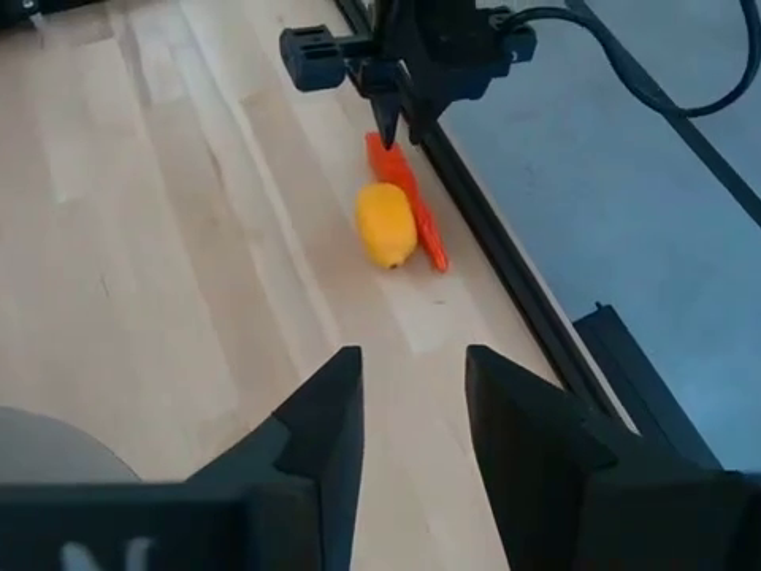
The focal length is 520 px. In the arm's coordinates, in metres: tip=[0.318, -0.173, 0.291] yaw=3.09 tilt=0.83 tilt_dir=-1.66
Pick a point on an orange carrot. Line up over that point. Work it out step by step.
Orange carrot: pixel (387, 160)
Where the gripper would land: (361, 492)
Error right in the picture ≈ 0.019 m
Error up in the picture ≈ 0.275 m
Picture right, in the arm's axes = (cos(yaw), sin(yaw)) = (cos(3.09), sin(3.09)) = (-0.999, 0.052)
Picture up, in the arm's axes = (-sin(yaw), cos(yaw)) = (-0.052, -0.999)
Move = error right · picture right + error up · picture up = 0.019 · (-0.999, 0.052) + 0.275 · (-0.052, -0.999) = (-0.033, -0.274) m
Target = tip + move = (0.318, -0.173) + (-0.033, -0.274) = (0.285, -0.447) m
Distance to move = √((-0.033)² + (-0.274)²) = 0.276 m
Lined up before moving (within 0.02 m)? 0.276 ≥ 0.02, so no
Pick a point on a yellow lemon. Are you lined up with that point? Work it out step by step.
Yellow lemon: pixel (387, 229)
Where the gripper would land: (361, 492)
Error right in the picture ≈ 0.018 m
Error up in the picture ≈ 0.198 m
Picture right, in the arm's axes = (cos(yaw), sin(yaw)) = (cos(3.09), sin(3.09)) = (-0.999, 0.052)
Picture up, in the arm's axes = (-sin(yaw), cos(yaw)) = (-0.052, -0.999)
Move = error right · picture right + error up · picture up = 0.018 · (-0.999, 0.052) + 0.198 · (-0.052, -0.999) = (-0.028, -0.197) m
Target = tip + move = (0.318, -0.173) + (-0.028, -0.197) = (0.290, -0.370) m
Distance to move = √((-0.028)² + (-0.197)²) = 0.199 m
Lined up (within 0.02 m)? 0.199 ≥ 0.02, so no
